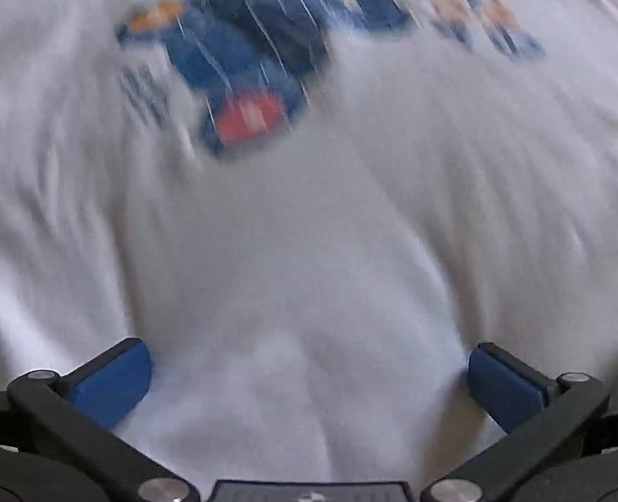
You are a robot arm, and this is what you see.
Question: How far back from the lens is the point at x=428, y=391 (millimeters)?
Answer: 149 mm

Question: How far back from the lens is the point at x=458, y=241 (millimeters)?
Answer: 168 mm

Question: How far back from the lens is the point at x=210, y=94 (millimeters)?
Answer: 193 mm

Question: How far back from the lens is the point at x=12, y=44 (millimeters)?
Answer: 209 mm

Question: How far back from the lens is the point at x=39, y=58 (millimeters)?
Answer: 204 mm

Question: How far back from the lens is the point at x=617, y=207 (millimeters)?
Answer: 173 mm

